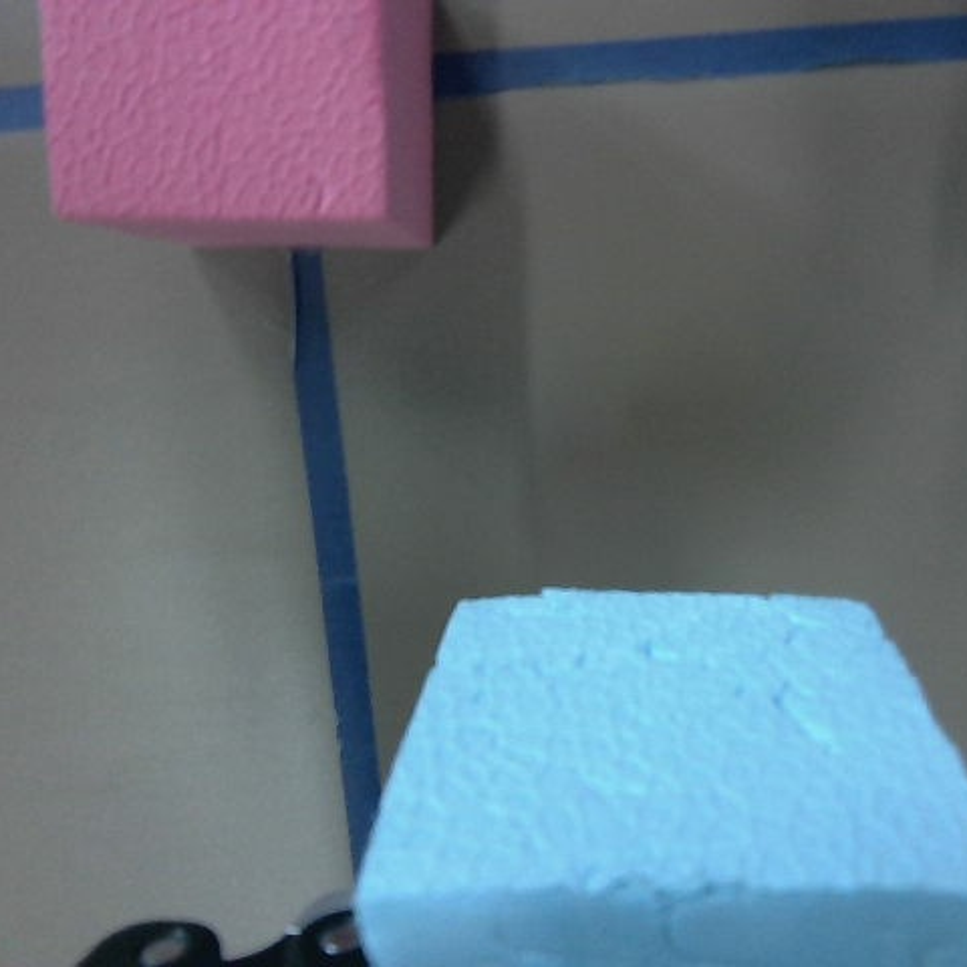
In the image seen by the wrist camera, must the arm shift upward or downward to aim at the pink cube? Answer in a sentence.
In image space, the end effector points at the pink cube after moving up.
Side of the pink cube with respect to the end effector: left or right? Tell me briefly.
The pink cube lies to the gripper's left.
How far past the fingertips, in the pointing direction, is the pink cube? Answer in a sentence.
In the pointing direction, the distance still to close between the jaws and the pink cube is 3.7cm.
